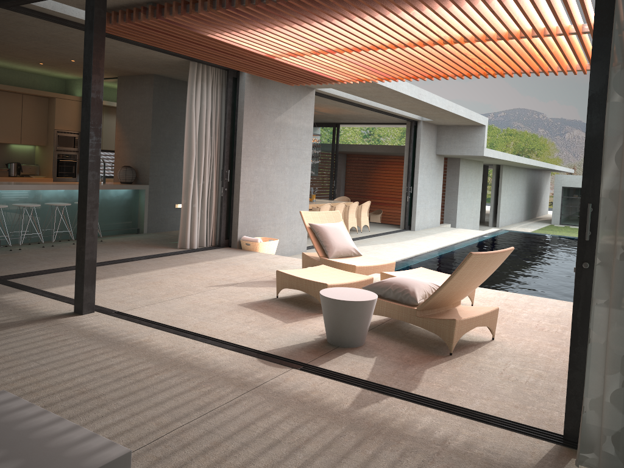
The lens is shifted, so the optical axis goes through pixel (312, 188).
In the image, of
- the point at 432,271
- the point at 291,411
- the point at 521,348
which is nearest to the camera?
the point at 291,411

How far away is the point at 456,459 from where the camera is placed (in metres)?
2.63

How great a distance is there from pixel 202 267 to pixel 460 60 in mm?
4208

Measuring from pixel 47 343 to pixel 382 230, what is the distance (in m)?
12.1

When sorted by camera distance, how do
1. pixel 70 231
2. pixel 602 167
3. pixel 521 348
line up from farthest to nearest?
pixel 70 231 → pixel 521 348 → pixel 602 167

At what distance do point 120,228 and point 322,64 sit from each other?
16.4 ft

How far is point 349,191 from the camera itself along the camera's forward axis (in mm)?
22149

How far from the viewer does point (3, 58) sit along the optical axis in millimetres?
9105

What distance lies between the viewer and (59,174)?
10677mm

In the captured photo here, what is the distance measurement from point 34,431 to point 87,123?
9.80ft

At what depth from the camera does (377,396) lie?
3.31 m

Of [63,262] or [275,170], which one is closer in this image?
[63,262]

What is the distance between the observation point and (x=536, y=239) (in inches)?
611

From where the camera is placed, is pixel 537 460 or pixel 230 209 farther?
pixel 230 209

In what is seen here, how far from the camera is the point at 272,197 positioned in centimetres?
968

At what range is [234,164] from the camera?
895 cm

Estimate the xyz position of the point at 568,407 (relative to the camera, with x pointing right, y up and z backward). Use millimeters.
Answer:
(1365, -1164, -2868)

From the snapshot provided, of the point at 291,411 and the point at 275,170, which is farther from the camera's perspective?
the point at 275,170

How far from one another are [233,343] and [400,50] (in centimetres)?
383

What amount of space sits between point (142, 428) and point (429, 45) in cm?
460

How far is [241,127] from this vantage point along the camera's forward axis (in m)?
8.86

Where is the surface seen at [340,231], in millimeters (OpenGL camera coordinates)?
(373, -559, -7085)

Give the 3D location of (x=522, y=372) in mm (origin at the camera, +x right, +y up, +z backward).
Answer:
(1529, -1335, -3911)
